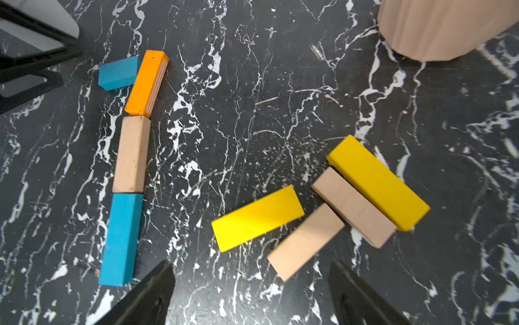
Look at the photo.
**Question:** Can you see if the teal bar at pixel (120,239) is left of the fingertips?
A: Yes B: No
**Answer:** A

**Question:** Can you see if the tan bar at pixel (131,154) is left of the fingertips?
A: No B: Yes
**Answer:** B

**Question:** Can you see if the orange bar at pixel (146,83) is left of the fingertips?
A: No B: Yes
**Answer:** B

